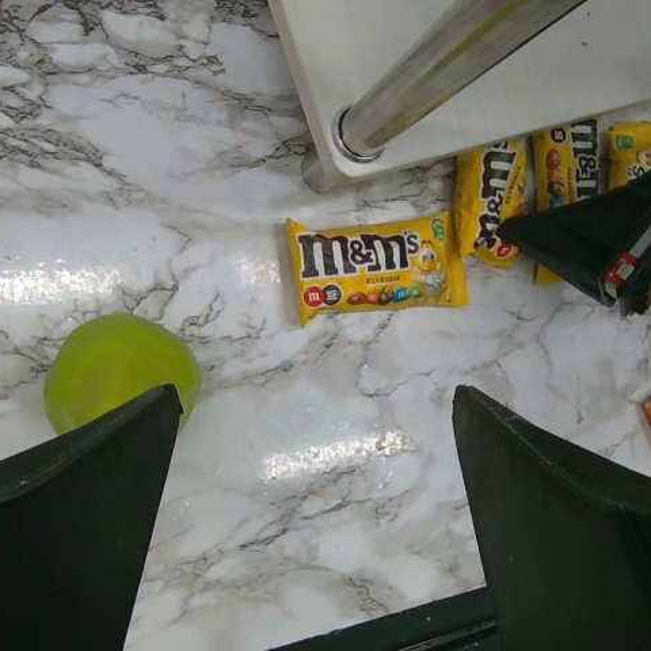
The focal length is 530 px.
<question>If a vertical line swept across the image from left to right, which would it hit last: the green fruit at (120,356) or the packet at (393,265)?</question>
<answer>the packet</answer>
<question>If this photo were rotated a quarter turn clockwise, would the green fruit at (120,356) end up above or below the packet at (393,265)?</question>
<answer>above</answer>
